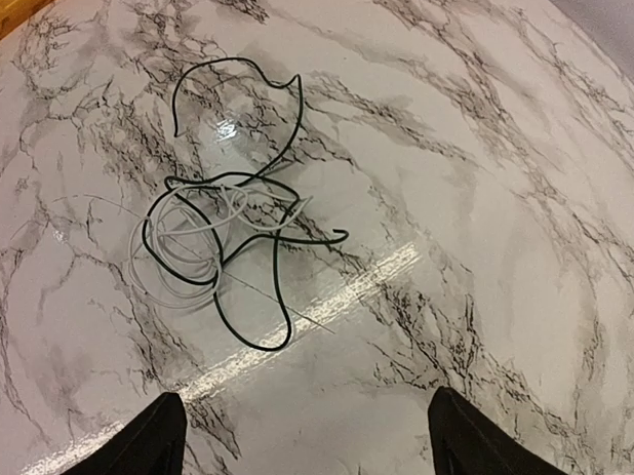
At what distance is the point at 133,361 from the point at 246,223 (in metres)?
0.105

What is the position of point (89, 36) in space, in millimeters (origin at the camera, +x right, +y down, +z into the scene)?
(-221, -197, 257)

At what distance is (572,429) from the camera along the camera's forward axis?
16.2 cm

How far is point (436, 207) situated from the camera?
204mm

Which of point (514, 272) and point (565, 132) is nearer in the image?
point (514, 272)

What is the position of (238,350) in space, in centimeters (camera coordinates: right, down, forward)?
(-4.1, 6.0, 17.9)

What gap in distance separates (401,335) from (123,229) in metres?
0.177

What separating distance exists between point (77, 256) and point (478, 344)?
251 mm

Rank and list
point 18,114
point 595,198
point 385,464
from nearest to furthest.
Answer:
point 385,464, point 595,198, point 18,114

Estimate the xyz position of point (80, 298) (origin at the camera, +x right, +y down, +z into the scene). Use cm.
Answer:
(-14.7, 3.8, 18.5)

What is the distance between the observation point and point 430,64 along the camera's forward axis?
0.787 feet

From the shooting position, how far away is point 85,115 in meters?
0.226

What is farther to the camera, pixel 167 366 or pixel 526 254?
pixel 526 254

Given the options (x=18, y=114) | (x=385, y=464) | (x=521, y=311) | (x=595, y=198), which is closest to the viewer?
(x=385, y=464)

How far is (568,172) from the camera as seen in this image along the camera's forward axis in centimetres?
21.5

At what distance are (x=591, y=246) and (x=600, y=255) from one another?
1.1 cm

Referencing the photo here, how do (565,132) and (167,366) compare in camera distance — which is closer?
(167,366)

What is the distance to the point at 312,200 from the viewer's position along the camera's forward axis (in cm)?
20.5

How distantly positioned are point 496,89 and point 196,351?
0.276m

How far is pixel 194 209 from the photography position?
20.2 centimetres

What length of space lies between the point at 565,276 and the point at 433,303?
9.9 centimetres

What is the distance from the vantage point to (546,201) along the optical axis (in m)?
0.207

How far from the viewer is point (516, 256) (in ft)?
0.642
